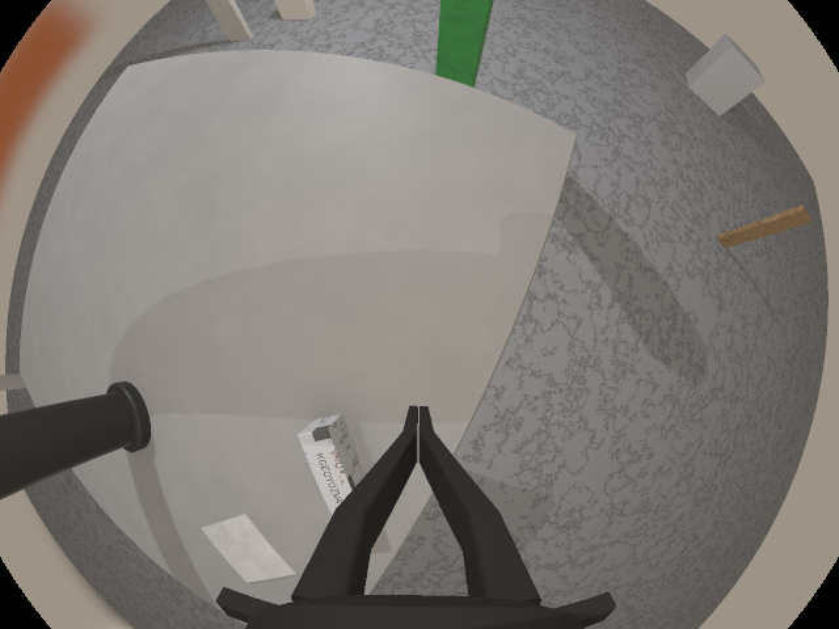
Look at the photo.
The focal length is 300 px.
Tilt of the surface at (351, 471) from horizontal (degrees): 89°
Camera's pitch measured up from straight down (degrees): 3°
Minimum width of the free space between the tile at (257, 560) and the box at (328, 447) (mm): 123 mm
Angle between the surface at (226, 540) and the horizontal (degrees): 0°
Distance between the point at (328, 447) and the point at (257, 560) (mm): 227 mm
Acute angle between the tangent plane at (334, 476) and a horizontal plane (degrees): 0°
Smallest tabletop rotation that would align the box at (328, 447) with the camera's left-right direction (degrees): 73°
